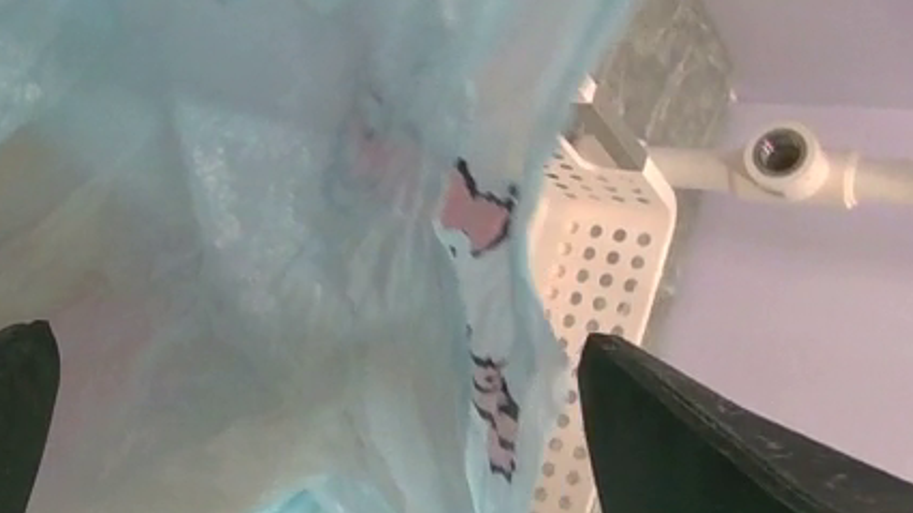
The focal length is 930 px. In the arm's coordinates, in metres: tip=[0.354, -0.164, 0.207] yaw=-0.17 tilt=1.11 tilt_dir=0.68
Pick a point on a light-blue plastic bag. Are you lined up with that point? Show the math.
Light-blue plastic bag: pixel (123, 82)
Going straight down, the gripper lands at: (183, 319)
Error right in the image ~ -0.012 m
Error up in the image ~ 0.042 m
Image right, in the arm's axes = (cos(yaw), sin(yaw)) = (cos(-0.17), sin(-0.17)) = (0.986, -0.169)
Image up, in the arm's axes = (-sin(yaw), cos(yaw)) = (0.169, 0.986)
Move = error right * image right + error up * image up = -0.012 * (0.986, -0.169) + 0.042 * (0.169, 0.986) = (-0.005, 0.043) m
Goal = tip + move = (0.354, -0.164) + (-0.005, 0.043) = (0.349, -0.121) m
Distance to move = sqrt((-0.005)**2 + 0.043**2) = 0.043 m
Lined up (within 0.02 m)? 0.043 >= 0.02, so no
